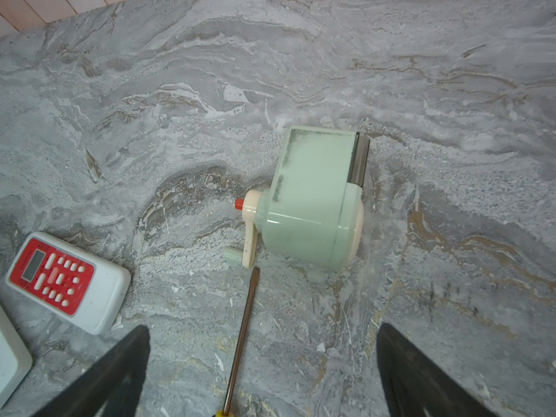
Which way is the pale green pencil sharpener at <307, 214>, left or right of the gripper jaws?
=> right
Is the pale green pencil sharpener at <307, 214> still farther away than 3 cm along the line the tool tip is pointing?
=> yes
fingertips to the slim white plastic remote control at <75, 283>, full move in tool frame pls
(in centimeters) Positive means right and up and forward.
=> (-17.0, -7.0, 10.2)
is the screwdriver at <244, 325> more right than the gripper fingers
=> no
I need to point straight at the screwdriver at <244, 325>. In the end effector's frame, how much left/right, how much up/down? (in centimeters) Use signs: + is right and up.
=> (-1.2, -7.3)
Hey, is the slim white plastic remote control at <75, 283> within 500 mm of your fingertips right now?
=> yes
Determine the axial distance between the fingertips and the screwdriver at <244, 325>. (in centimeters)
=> 6.2
